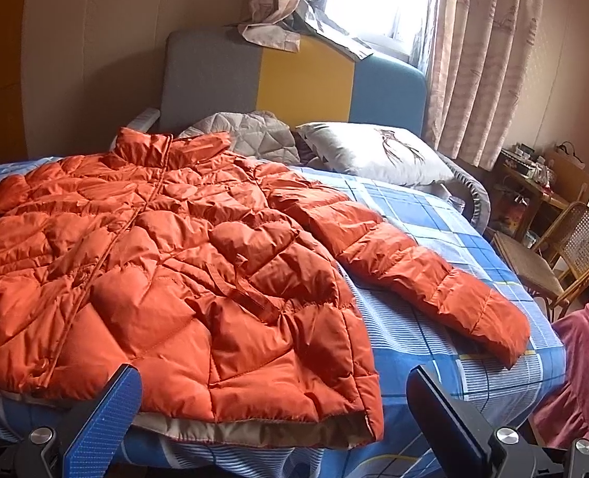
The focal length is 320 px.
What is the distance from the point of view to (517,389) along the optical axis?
309 mm

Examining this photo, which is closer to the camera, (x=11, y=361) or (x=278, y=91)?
(x=11, y=361)

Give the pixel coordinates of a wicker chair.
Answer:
[568, 253]

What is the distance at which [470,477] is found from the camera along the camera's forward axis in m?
0.059

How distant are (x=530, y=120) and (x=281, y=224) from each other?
2.078m

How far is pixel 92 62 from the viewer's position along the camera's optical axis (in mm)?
1162

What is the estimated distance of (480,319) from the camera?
342 millimetres

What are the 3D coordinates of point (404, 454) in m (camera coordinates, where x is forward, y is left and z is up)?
(0.292, -0.131, -0.239)

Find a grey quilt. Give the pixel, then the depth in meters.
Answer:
(244, 136), 1.032 meters

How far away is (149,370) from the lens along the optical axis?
18.2cm

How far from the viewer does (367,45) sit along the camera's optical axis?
1218 millimetres

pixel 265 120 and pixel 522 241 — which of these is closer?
pixel 265 120

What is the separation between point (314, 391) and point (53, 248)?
32.3cm

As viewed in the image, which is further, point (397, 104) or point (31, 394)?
point (397, 104)

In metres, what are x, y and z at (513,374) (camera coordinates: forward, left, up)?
(0.317, -0.285, -0.161)

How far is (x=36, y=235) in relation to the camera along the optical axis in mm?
304

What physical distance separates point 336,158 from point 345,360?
0.790 metres

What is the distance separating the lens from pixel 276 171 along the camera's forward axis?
579 mm

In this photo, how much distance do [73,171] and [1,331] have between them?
37.9cm
